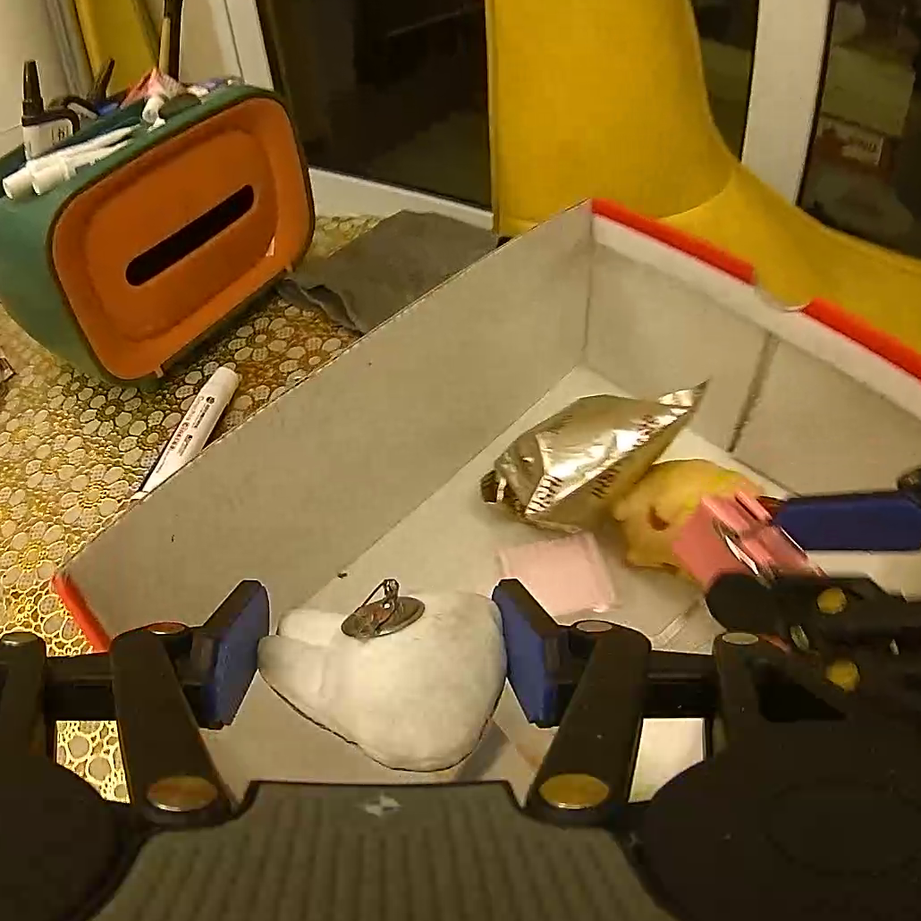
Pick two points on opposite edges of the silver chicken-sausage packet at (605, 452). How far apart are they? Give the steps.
True size ≈ 4.3 cm
Edge pixels: (561, 410), (636, 482)
Size in pixels = √((636 − 561)² + (482 − 410)²) = 104 px
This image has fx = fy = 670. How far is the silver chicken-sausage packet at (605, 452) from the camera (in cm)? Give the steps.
Depth = focal length × true size ÷ size in pixels = 670 × 4.3 ÷ 104 = 27.7 cm
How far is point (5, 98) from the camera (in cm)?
119.2
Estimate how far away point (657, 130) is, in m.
0.404
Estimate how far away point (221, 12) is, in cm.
122.2
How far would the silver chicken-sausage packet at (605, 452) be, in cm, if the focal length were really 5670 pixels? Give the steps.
Depth = focal length × true size ÷ size in pixels = 5670 × 4.3 ÷ 104 = 234.4 cm
